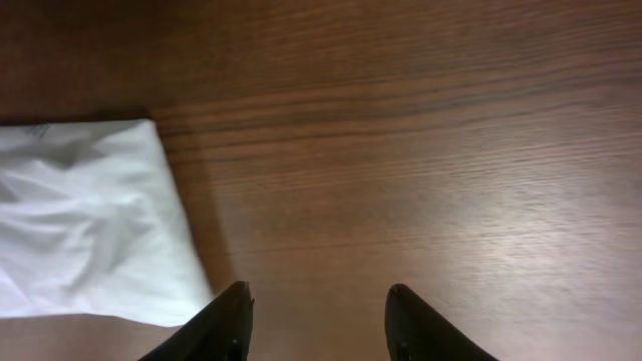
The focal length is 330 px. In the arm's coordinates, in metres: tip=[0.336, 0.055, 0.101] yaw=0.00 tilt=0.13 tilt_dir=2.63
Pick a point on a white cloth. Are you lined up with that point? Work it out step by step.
White cloth: at (98, 255)
Where the gripper would land: (339, 172)
Error right in the picture ≈ -0.164 m
Error up in the picture ≈ -0.064 m
Picture right, in the arm's axes = (cos(yaw), sin(yaw)) = (cos(0.00), sin(0.00)) = (1.000, 0.000)
Picture up, in the arm's axes = (-sin(yaw), cos(yaw)) = (0.000, 1.000)
Move = error right * picture right + error up * picture up = -0.164 * (1.000, 0.000) + (-0.064) * (0.000, 1.000) = (-0.164, -0.064) m
Target = tip + move = (0.336, 0.055) + (-0.164, -0.064) = (0.172, -0.009) m
Length of the move = sqrt((-0.164)^2 + (-0.064)^2) = 0.176 m
Lined up (within 0.02 m)? 0.176 >= 0.02, so no
